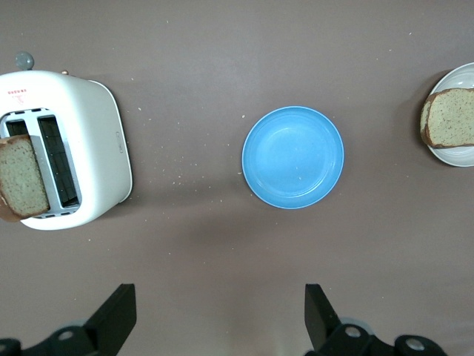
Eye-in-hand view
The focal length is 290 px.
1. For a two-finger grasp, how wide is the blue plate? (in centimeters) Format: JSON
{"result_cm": 20}
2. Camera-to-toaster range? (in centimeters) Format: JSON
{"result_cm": 38}
